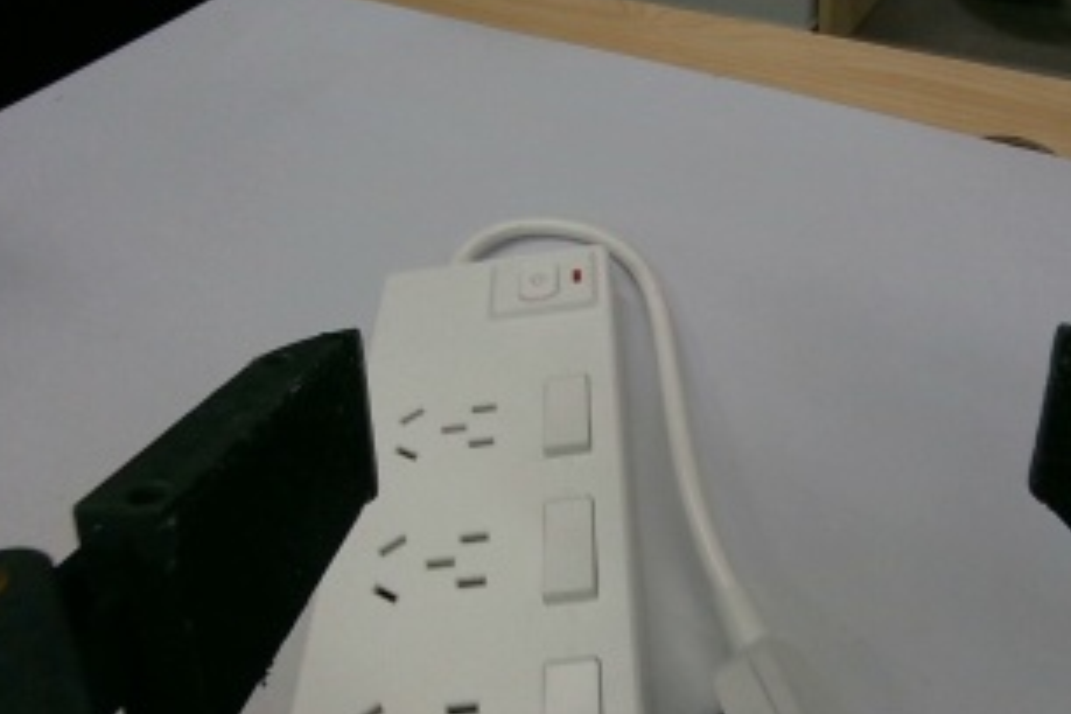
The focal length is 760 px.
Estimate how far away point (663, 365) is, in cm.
26.0
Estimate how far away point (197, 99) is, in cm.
45.6
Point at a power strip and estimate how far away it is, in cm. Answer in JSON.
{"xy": [474, 607], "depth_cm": 19.4}
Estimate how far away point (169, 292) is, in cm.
33.4
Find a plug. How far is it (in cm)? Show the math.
Pixel: (768, 684)
Endpoints: (715, 680), (820, 680)
Size in the image = 820 - 715 = 105 px
Real size ~ 2.3 cm
Depth = focal length * real size / size in the image = 760 * 2.3 / 105 = 16.6 cm
